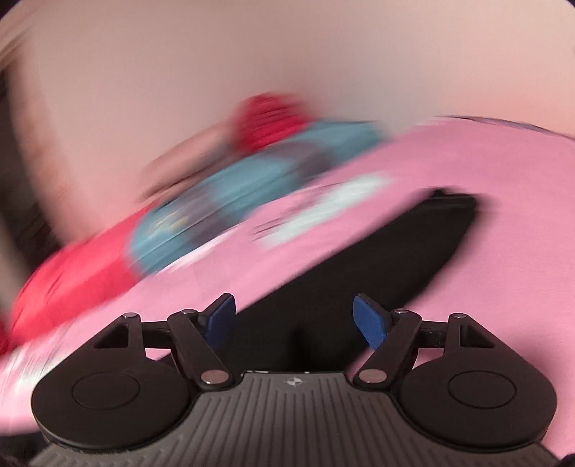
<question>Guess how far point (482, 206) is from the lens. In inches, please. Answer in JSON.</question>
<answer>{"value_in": 9.4}</answer>
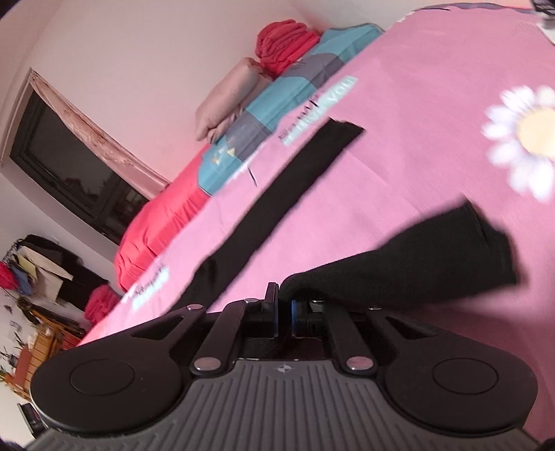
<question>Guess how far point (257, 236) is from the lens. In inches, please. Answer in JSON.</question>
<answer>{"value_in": 14.6}</answer>
